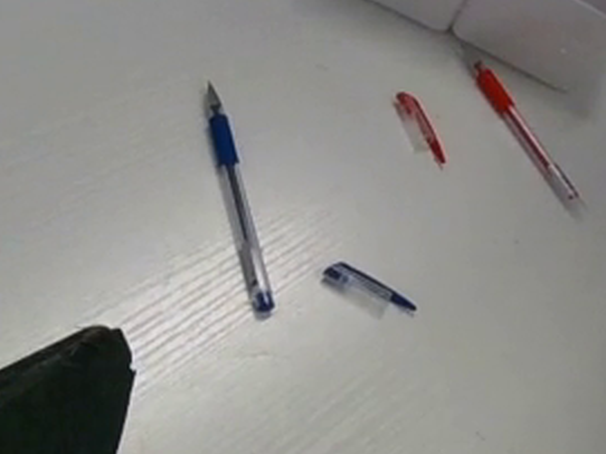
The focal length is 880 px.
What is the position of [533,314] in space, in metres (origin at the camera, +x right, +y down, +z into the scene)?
(0.126, 0.048, 0.466)

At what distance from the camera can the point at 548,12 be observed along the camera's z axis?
51.1cm

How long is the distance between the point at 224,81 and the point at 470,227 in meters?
0.158

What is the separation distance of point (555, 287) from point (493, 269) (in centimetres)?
3.9

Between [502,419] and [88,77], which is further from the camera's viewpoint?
[88,77]

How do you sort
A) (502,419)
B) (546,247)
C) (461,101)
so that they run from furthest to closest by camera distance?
(461,101) → (546,247) → (502,419)

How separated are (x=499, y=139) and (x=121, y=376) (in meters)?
0.408

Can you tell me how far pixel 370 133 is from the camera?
0.501 metres

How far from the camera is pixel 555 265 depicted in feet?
1.595

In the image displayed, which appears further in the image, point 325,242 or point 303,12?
point 303,12

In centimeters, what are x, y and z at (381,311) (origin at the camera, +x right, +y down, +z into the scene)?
(4.0, 4.3, 44.5)

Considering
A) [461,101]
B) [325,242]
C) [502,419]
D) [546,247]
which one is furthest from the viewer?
[461,101]

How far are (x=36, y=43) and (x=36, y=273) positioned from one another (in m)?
0.134

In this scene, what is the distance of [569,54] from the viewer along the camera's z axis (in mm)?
530

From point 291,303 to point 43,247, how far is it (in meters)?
0.117

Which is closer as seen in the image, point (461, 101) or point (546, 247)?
point (546, 247)

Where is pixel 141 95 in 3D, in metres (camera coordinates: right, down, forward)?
(-0.083, -0.069, 0.477)

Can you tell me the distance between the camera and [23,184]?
435 millimetres

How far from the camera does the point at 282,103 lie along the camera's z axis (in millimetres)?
498

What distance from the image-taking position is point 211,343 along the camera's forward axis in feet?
1.362

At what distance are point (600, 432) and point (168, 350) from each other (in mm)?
223

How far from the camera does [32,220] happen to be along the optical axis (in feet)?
1.398

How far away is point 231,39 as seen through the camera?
0.512 meters
